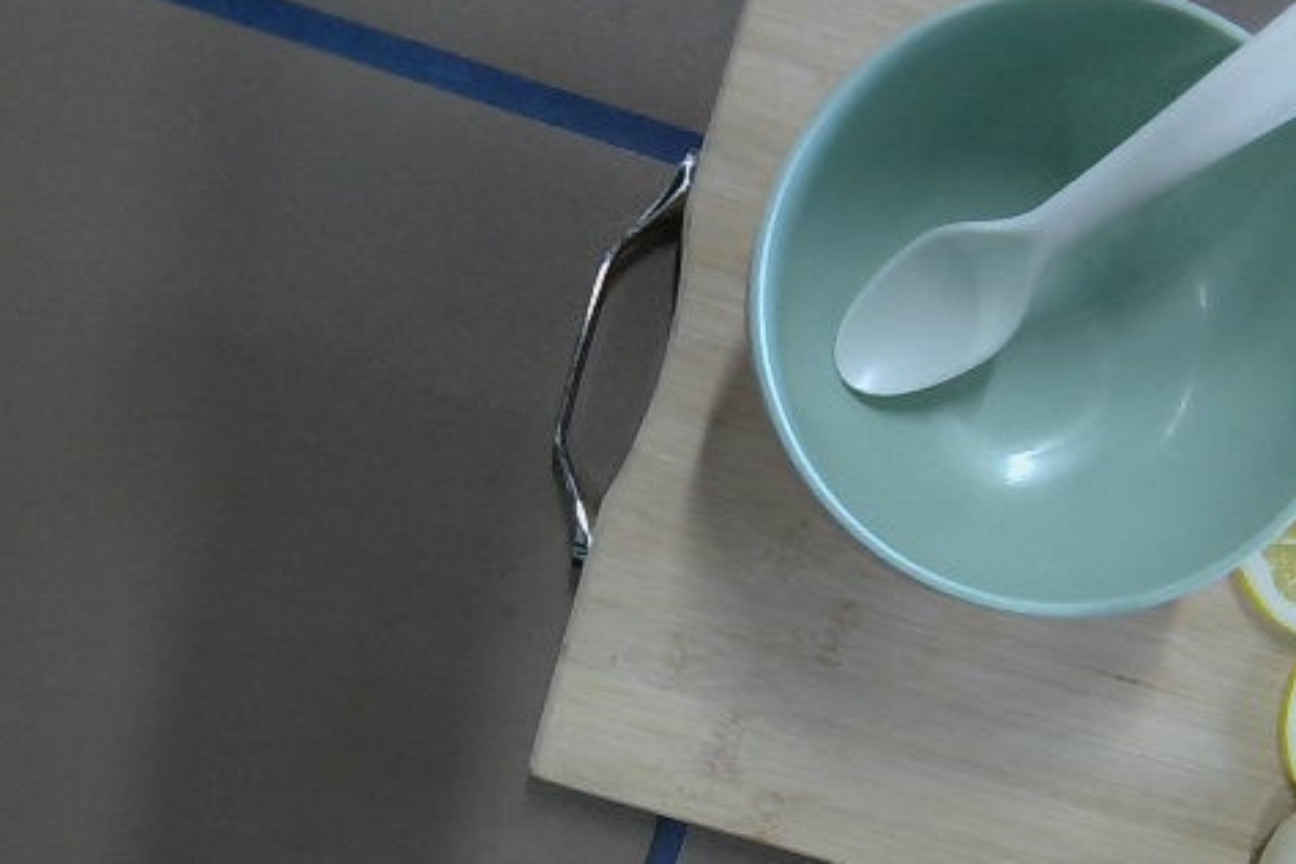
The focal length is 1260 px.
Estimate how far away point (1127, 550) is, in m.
0.295
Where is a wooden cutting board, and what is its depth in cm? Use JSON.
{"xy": [747, 706], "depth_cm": 35.0}
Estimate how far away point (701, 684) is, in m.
0.349
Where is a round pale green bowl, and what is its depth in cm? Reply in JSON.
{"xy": [1127, 438], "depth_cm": 32.0}
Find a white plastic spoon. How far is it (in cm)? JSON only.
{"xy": [936, 315], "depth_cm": 31.1}
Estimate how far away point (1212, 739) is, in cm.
35.6
